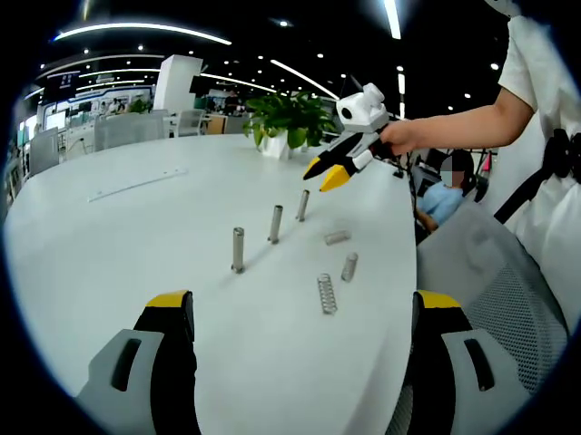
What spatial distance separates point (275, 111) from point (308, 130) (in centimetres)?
15.5

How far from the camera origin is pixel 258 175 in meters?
0.527

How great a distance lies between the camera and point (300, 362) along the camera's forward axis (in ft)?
0.428

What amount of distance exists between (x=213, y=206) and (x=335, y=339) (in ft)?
0.956

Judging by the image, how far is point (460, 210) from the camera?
28.6 cm

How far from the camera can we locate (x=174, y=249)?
20.9 cm

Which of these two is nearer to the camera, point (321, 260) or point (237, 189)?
point (321, 260)

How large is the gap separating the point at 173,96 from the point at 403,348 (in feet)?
20.221

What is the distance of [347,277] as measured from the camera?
238mm

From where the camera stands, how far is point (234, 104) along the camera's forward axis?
5.464 metres

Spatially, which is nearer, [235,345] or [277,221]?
[235,345]

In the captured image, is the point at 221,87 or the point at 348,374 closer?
the point at 348,374

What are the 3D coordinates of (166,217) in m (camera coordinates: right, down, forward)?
(-0.216, 0.009, 0.259)

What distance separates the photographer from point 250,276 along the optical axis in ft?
0.688

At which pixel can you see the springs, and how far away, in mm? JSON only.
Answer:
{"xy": [326, 294], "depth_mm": 207}

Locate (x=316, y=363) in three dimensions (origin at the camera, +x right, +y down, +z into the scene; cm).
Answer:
(1.5, 13.4, 13.1)

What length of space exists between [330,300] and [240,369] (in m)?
0.124

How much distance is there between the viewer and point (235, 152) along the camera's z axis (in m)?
0.722
